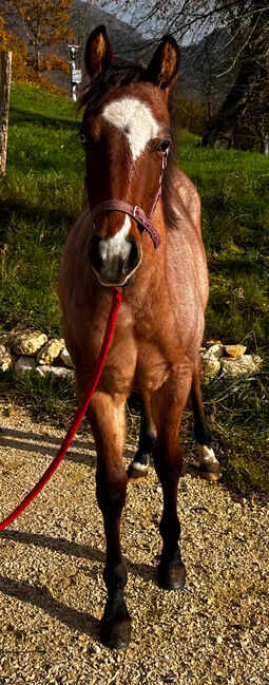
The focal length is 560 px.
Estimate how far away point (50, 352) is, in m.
4.609
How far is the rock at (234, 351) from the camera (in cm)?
460.2
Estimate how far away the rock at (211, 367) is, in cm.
443.0
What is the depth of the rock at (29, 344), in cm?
463.7
